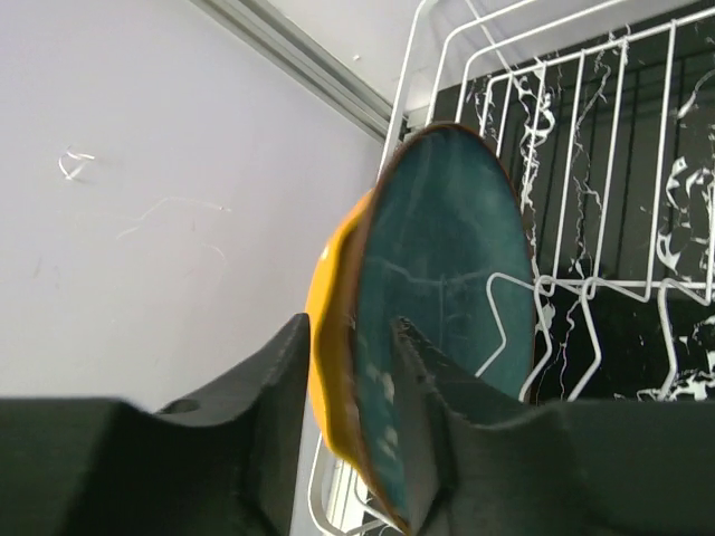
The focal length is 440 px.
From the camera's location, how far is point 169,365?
353 mm

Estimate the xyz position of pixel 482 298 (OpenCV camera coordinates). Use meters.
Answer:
(0.074, 0.016, 0.264)

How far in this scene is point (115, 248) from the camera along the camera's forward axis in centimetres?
32.4

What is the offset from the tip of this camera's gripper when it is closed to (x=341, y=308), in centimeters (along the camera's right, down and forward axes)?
(-0.5, -0.5, 1.9)

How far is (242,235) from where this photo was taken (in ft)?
1.32

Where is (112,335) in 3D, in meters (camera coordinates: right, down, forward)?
(-0.184, 0.047, 0.322)

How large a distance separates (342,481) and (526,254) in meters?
0.28

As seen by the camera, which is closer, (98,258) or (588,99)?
(98,258)

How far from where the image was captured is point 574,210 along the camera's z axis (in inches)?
13.13

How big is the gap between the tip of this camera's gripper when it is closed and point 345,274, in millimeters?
29

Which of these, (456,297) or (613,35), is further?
(613,35)

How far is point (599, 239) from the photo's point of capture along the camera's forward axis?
31.4cm

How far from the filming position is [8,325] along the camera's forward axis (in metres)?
0.28

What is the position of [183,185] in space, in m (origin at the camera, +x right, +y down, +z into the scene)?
(-0.146, -0.072, 0.362)

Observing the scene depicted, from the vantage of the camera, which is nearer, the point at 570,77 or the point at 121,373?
the point at 121,373

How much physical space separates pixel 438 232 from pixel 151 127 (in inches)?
9.85

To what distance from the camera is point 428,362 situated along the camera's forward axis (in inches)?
3.95

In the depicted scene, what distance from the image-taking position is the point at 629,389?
276 millimetres

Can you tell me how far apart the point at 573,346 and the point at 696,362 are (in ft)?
0.23

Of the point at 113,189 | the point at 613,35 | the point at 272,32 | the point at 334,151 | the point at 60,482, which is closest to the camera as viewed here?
the point at 60,482

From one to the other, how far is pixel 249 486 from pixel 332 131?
45.0cm

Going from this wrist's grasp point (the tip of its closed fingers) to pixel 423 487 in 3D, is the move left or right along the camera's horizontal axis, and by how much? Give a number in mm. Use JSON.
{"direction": "right", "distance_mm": 17}

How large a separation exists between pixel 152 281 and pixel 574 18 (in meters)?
0.39

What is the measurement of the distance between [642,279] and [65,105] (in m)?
0.41

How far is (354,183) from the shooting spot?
50.5 cm

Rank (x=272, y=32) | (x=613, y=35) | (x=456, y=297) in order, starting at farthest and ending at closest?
(x=272, y=32) > (x=613, y=35) > (x=456, y=297)

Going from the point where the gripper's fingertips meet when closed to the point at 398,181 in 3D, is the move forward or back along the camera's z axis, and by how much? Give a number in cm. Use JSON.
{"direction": "forward", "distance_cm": 6.0}
